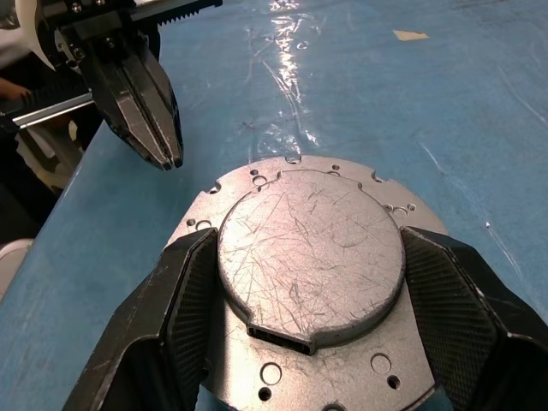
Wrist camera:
Input: Distance of the lid at (310,258) from camera < 5cm?
Output: No.
Input: Less than 14cm from the camera: is that where point (450,104) is?
Output: No.
Input: Please estimate how far point (437,190) lies from the lid at (310,258).
Output: The direct distance between point (437,190) and the lid at (310,258) works out to 11.4cm.
